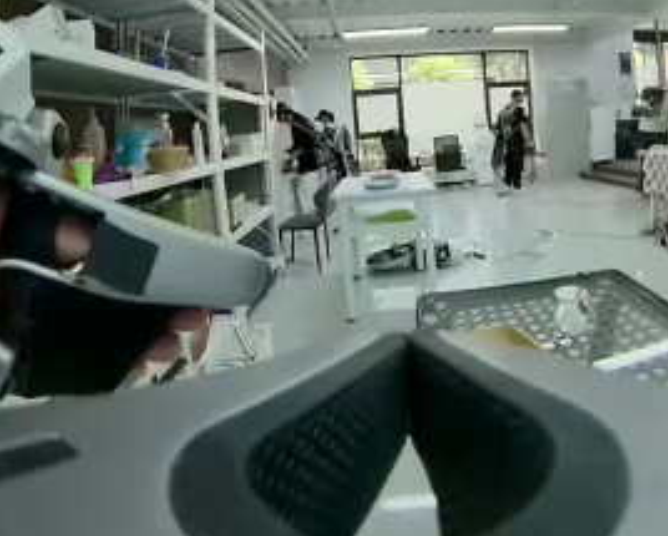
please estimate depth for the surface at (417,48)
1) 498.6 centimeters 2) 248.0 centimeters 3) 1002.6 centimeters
1)
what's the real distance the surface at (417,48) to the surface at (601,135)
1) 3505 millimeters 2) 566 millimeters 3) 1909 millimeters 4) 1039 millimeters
1)
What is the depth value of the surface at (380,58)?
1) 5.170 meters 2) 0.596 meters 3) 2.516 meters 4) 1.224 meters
1)
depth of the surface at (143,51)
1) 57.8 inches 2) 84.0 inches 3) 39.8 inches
2)
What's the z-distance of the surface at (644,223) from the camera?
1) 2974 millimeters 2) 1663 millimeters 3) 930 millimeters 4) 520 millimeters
1)
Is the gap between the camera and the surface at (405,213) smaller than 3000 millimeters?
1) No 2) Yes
2)
